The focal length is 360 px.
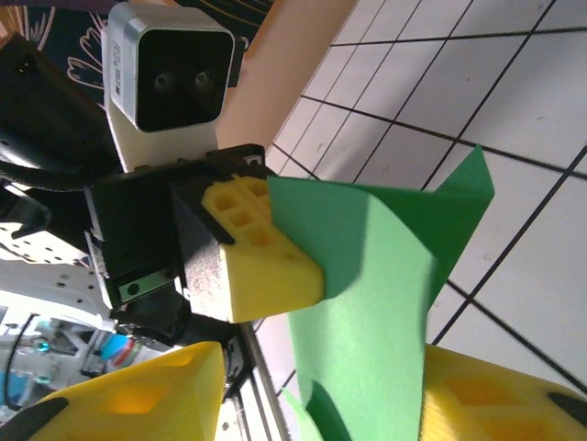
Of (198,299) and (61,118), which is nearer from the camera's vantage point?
(198,299)

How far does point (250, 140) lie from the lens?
2.351ft

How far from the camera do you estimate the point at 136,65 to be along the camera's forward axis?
135mm

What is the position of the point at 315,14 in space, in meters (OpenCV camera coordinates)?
(0.041, -0.391, 0.670)

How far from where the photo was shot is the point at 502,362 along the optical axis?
21.1 cm

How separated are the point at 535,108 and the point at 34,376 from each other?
146.3 cm

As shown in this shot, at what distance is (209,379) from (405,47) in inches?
18.18

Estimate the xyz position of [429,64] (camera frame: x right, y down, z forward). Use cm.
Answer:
(14.6, -17.1, 38.5)

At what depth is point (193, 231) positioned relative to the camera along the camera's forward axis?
138mm

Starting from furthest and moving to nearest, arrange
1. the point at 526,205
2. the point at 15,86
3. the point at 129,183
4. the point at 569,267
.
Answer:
the point at 526,205
the point at 569,267
the point at 15,86
the point at 129,183

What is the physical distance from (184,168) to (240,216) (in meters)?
0.05

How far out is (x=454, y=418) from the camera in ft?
0.18

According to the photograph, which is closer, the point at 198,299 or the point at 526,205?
the point at 198,299

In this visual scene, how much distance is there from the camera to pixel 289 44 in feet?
2.22

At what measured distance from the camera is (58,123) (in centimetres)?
19.0

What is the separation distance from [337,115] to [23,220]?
393 mm

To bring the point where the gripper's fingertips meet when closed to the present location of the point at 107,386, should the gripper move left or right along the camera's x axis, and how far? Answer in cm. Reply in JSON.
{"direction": "left", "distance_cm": 3.7}

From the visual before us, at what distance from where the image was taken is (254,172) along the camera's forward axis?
0.17m

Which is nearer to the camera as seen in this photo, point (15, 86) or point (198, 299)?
point (198, 299)

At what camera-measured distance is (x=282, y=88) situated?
698mm

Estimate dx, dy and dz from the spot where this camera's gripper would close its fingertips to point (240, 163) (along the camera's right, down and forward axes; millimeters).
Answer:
(-27, -63, 78)

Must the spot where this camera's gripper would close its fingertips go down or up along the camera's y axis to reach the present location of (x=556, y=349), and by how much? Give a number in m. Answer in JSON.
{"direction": "down", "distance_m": 0.033}

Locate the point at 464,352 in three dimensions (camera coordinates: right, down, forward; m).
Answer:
(0.110, 0.082, 0.232)

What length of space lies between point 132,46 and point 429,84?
12.67 inches

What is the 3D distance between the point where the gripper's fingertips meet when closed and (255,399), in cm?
34.8

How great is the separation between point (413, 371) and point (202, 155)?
0.15 meters

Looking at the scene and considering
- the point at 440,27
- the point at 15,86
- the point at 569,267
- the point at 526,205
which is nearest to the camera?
the point at 15,86
